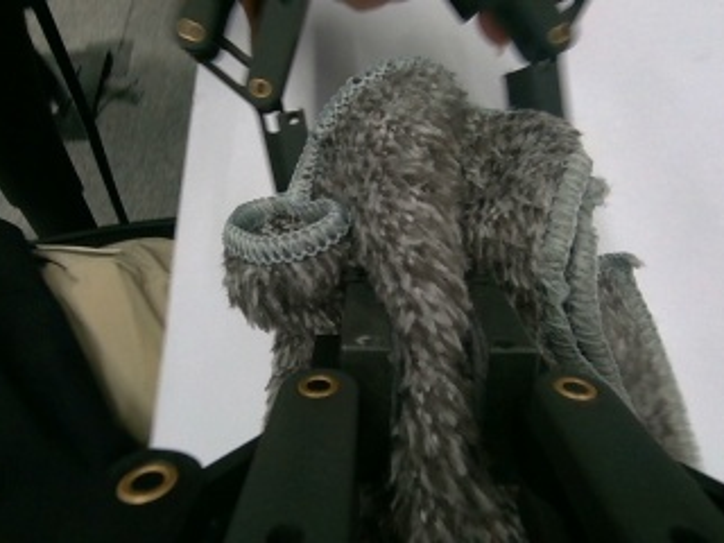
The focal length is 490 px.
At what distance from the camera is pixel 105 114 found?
1.186m

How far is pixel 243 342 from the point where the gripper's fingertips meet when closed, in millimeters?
87

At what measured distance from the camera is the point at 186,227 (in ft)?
0.664

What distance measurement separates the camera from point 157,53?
50.62 inches

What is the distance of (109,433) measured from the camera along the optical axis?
24.3cm

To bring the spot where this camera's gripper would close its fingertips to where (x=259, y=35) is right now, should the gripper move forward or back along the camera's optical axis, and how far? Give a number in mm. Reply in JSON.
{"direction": "forward", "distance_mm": 24}

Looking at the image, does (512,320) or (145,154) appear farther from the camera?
(145,154)

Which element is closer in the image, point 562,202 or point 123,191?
point 562,202

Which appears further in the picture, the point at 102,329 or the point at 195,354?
the point at 102,329

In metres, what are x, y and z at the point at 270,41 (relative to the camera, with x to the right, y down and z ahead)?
(-0.025, -0.063, 0.136)

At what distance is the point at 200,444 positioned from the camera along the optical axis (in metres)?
0.162

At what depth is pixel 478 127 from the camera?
0.098m

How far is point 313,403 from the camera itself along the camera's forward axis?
6.3 centimetres

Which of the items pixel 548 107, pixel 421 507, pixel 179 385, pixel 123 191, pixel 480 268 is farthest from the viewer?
pixel 123 191

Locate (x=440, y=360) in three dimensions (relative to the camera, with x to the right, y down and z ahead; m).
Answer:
(0.012, 0.014, 0.074)

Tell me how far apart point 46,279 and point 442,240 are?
29.3cm

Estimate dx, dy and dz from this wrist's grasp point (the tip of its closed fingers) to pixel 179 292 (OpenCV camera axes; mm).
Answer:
(-80, 2, 76)

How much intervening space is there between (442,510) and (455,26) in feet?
0.829

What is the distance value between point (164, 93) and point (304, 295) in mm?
1296

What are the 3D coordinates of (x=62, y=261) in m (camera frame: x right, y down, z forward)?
(-0.185, -0.006, 0.304)

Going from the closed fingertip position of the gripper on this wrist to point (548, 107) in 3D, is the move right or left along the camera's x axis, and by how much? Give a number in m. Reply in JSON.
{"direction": "right", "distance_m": 0.045}

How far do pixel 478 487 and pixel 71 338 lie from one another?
0.261m

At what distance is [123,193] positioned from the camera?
1073mm

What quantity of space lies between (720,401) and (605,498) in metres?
0.150

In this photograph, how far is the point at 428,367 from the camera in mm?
74

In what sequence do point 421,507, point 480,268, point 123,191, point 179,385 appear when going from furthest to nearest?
point 123,191 → point 179,385 → point 480,268 → point 421,507

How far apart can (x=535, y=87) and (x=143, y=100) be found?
126.1 cm
